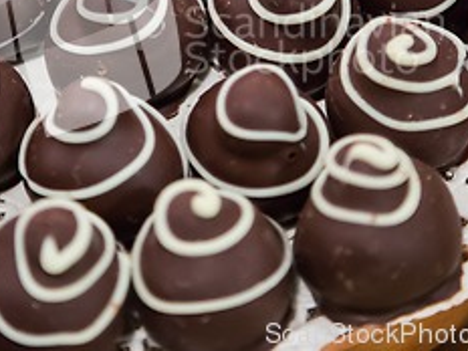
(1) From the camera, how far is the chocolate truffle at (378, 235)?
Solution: 34 cm from the camera.
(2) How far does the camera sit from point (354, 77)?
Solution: Estimated at 37 cm.
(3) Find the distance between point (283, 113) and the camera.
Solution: It's about 35 cm away.
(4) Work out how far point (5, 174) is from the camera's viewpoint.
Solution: Its depth is about 37 cm.
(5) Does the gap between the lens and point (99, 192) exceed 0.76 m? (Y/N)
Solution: N.
